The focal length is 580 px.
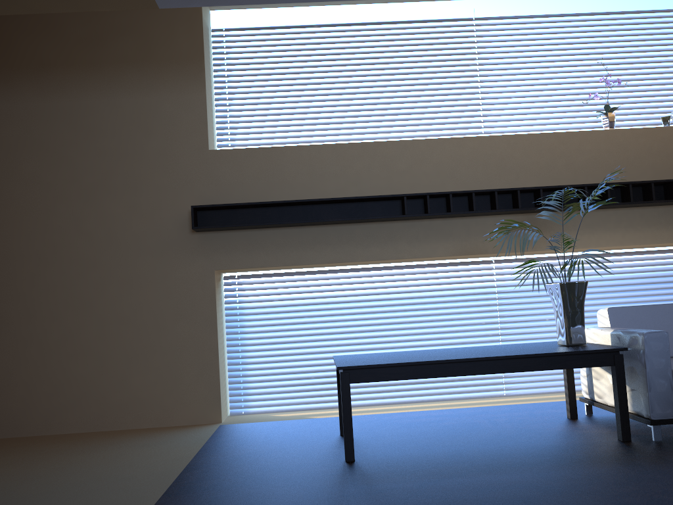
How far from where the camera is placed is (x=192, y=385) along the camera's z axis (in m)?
5.33

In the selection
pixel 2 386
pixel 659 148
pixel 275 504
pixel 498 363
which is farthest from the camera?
pixel 659 148

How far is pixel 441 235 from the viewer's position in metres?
5.51

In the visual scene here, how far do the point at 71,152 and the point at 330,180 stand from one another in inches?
95.8

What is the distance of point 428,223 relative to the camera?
18.1 ft

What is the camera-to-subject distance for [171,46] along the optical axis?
5549 millimetres

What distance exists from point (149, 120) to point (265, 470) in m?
3.50

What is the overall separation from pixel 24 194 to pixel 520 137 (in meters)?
4.71

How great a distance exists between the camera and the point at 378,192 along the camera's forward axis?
18.1 ft

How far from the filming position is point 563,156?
5.61 meters

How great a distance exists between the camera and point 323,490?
10.3 feet

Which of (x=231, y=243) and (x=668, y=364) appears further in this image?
(x=231, y=243)

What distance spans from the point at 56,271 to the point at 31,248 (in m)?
0.31

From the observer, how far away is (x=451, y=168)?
5561 mm

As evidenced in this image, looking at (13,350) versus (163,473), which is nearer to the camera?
(163,473)

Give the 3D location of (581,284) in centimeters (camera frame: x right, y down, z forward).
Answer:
(175, 12, 414)

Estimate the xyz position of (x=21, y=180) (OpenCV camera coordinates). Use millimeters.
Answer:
(-2924, -810, 5406)

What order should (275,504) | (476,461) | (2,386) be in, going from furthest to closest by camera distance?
(2,386) → (476,461) → (275,504)

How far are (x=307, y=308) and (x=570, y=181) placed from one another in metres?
2.81

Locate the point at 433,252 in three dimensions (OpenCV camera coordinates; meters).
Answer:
(0.91, -0.14, 5.50)

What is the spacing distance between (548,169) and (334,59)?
2.40m

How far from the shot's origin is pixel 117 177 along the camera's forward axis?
17.8 feet

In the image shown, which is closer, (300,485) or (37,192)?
(300,485)
